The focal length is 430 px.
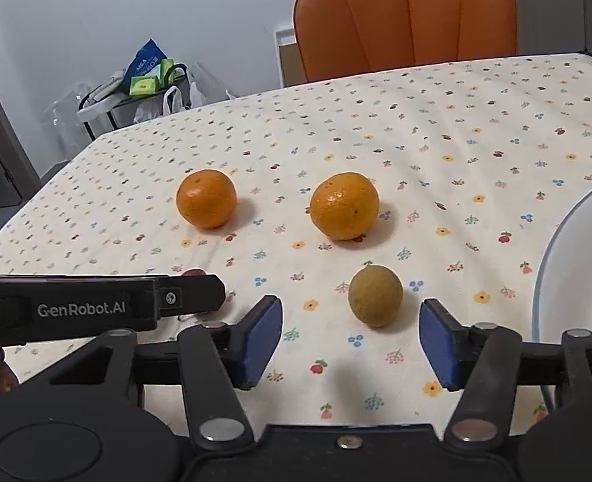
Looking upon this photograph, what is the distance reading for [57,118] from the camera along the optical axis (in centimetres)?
223.6

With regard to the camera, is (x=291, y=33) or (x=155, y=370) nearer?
(x=155, y=370)

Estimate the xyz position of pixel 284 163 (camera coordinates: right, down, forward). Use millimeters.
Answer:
(-10, -64, 351)

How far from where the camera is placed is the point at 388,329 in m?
0.20

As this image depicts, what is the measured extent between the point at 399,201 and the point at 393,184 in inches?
0.77

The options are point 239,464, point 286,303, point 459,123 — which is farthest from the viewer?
point 459,123

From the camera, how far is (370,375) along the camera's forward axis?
0.592ft

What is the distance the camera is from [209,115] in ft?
1.64

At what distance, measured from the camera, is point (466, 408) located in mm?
63

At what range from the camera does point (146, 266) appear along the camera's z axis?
293mm

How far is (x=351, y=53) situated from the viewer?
88.6 cm

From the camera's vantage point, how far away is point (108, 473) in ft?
0.16

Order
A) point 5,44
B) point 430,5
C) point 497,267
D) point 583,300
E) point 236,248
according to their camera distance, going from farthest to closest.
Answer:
point 5,44 → point 430,5 → point 236,248 → point 497,267 → point 583,300

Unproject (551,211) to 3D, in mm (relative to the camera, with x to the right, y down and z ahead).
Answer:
(146, -15, 216)

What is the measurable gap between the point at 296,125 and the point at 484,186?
0.641 ft

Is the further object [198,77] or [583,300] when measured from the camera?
[198,77]

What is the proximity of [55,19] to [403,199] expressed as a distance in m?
2.52

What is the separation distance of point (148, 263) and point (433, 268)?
19.5cm

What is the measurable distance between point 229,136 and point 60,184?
246 millimetres

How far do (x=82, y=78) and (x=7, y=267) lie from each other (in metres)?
2.24

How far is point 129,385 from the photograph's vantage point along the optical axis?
0.07 metres

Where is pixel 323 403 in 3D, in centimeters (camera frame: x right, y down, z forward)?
(1.0, 7.1, 17.7)
